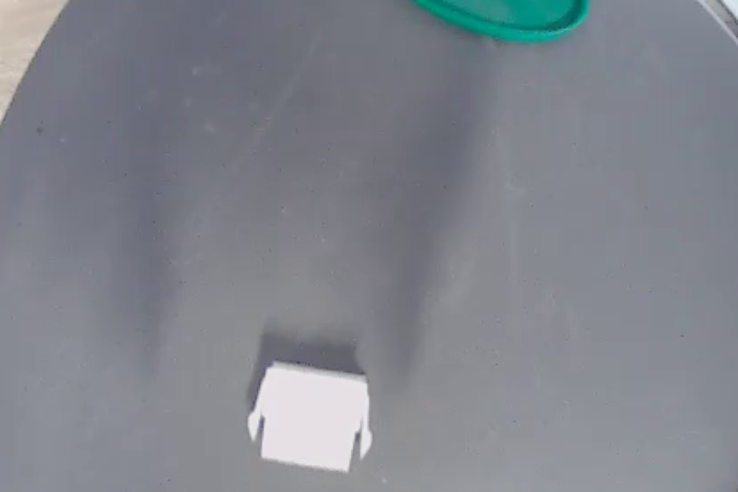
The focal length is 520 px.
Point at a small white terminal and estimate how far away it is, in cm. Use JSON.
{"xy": [312, 412], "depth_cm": 12.1}
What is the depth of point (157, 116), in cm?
13.4
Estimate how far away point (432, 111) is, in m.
0.134
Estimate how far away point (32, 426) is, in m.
0.127
